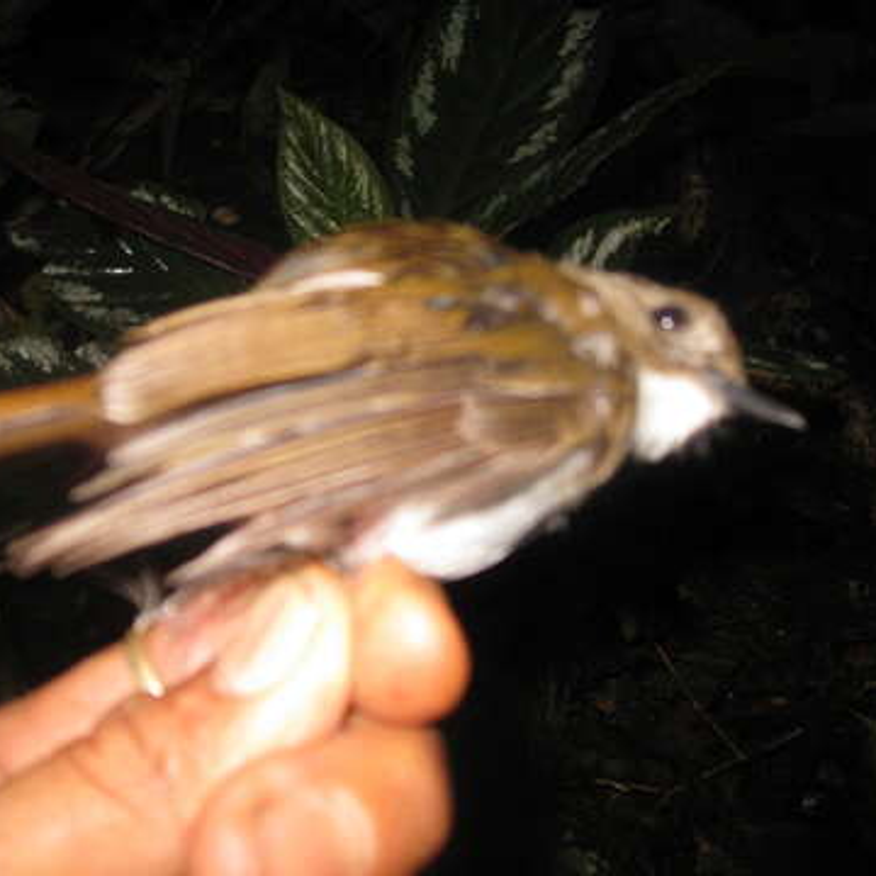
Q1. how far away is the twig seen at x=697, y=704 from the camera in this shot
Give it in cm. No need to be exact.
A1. 40 centimetres

